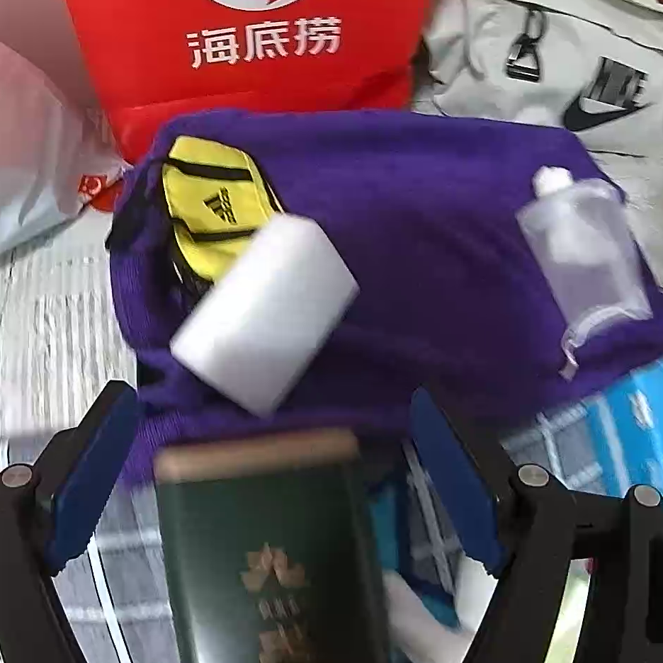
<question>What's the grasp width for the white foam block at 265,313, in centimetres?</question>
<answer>5.4 cm</answer>
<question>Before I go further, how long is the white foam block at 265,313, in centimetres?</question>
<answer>8.1 cm</answer>
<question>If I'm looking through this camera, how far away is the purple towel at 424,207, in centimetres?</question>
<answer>28.5 cm</answer>
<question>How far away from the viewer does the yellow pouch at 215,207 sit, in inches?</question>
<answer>9.9 in</answer>
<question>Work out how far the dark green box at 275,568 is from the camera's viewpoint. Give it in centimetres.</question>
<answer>12.7 cm</answer>
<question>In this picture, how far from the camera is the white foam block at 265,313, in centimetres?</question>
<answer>17.9 cm</answer>
